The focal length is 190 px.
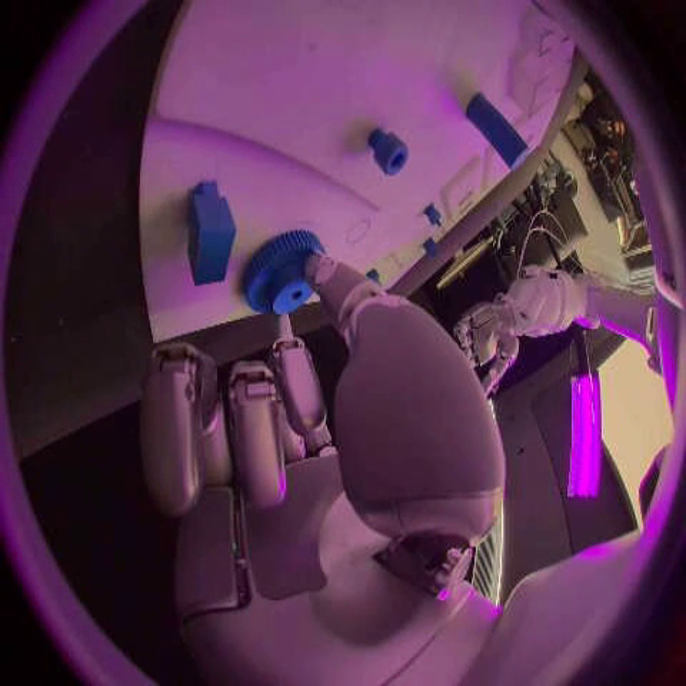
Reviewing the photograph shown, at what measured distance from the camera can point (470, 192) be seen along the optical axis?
0.182 m

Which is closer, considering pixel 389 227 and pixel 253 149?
pixel 253 149

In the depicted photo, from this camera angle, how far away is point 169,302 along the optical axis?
8.3cm

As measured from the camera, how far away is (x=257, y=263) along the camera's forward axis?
0.105 meters

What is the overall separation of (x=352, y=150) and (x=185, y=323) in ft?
0.421

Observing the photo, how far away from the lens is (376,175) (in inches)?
3.62

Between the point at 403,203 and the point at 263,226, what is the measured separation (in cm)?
12.0

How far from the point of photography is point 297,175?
0.075 metres

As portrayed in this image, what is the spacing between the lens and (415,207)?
16.3cm

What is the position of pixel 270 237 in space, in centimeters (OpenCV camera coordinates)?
(-3.7, -4.7, 9.9)

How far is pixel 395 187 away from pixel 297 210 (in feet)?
0.236

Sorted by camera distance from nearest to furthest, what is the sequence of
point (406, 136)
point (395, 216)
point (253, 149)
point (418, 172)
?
point (253, 149) < point (406, 136) < point (418, 172) < point (395, 216)

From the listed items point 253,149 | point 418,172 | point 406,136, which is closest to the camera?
point 253,149

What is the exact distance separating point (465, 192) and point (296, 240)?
0.693ft

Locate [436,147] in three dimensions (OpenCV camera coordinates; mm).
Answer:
(67, -105, 94)

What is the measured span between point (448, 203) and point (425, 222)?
34 mm

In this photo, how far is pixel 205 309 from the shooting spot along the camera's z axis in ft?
0.361

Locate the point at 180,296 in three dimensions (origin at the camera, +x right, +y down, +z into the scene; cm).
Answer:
(-8.8, -2.1, 8.7)

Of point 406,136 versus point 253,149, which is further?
point 406,136

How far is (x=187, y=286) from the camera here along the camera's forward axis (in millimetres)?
86

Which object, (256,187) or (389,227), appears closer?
(256,187)

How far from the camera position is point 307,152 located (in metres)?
0.061

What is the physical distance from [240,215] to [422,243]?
27.4 centimetres
